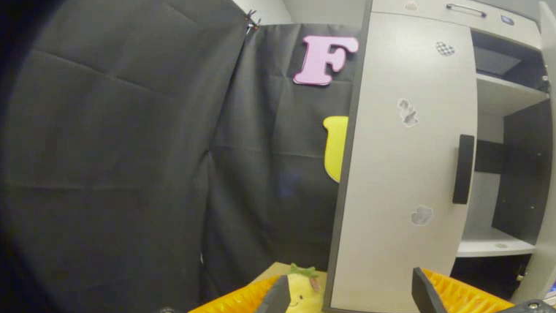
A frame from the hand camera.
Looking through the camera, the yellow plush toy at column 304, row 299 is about 0.539 m away.
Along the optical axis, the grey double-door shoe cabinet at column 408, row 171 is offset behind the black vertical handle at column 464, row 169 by 0.072 m.
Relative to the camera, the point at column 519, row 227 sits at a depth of 0.363 m.
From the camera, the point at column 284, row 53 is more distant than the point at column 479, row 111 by 0.531 m.
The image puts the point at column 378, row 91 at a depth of 0.428 m.
